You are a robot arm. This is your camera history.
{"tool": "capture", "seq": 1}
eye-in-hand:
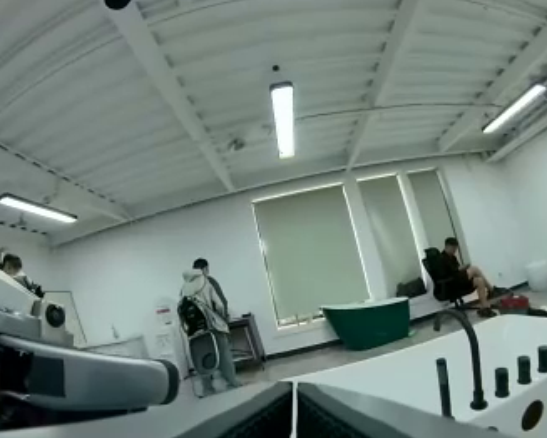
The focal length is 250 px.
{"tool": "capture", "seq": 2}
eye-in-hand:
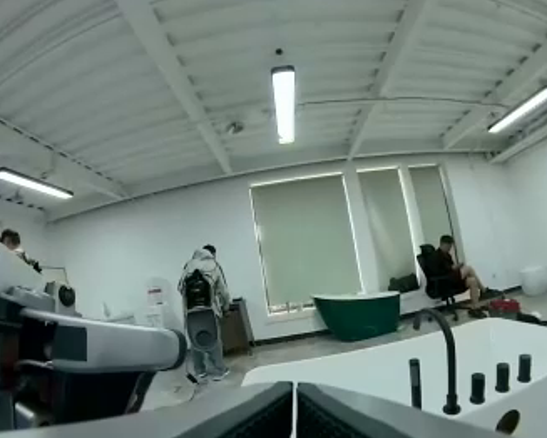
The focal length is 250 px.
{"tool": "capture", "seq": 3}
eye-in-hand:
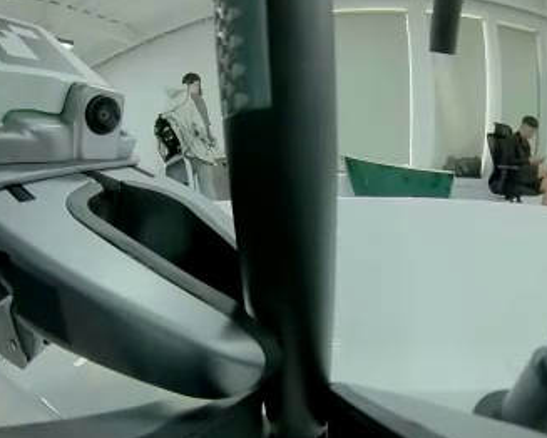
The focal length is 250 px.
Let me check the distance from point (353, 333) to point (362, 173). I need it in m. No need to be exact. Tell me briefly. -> roughly 2.4 m
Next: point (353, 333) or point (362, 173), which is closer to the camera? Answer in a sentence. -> Pretty sure it's point (353, 333).
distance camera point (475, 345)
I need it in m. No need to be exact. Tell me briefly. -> 0.6 m or so.
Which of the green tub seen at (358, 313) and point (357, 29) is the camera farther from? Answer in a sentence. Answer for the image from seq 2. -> The green tub seen at (358, 313) is the farther one.
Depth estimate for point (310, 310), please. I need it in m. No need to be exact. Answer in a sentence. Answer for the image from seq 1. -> I'd say 4.0 m.
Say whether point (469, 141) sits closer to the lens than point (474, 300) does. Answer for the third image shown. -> No
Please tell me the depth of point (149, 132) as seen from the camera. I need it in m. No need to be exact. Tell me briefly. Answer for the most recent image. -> Depth: 4.1 m.
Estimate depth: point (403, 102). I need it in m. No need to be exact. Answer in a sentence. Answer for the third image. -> The depth is 3.0 m.
